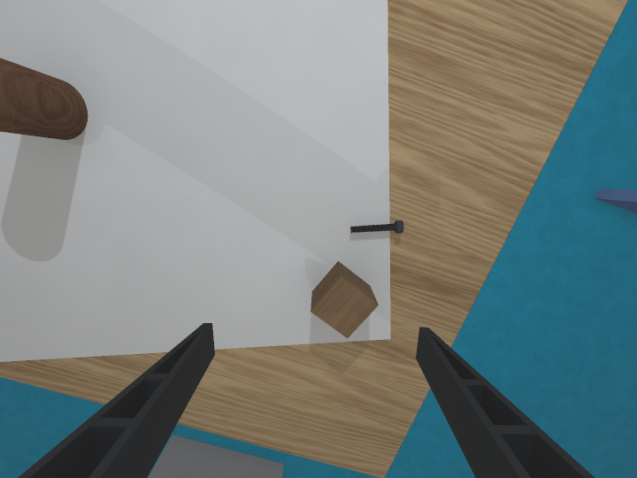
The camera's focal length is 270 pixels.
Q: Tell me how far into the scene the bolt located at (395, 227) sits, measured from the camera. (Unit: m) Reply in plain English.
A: I'd say 0.22 meters.
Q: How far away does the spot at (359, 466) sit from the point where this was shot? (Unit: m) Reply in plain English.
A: 0.29 meters or so.
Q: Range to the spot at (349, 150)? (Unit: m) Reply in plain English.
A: Its depth is about 0.21 meters.
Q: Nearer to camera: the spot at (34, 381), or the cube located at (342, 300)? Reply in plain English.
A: The closer one is the cube located at (342, 300).
